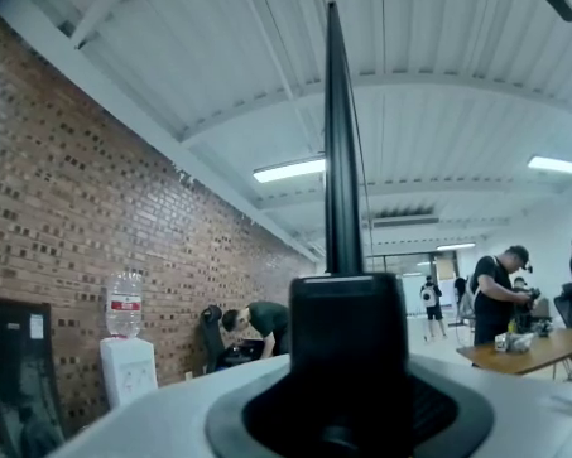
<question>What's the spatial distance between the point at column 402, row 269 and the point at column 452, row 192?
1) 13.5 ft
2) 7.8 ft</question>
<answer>2</answer>
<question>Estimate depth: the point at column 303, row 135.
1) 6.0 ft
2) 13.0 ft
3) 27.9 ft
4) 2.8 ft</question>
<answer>1</answer>
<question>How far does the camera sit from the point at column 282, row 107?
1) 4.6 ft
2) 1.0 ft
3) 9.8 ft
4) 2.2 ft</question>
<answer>1</answer>
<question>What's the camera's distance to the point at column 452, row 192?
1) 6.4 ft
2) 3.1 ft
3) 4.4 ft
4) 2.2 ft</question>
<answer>1</answer>
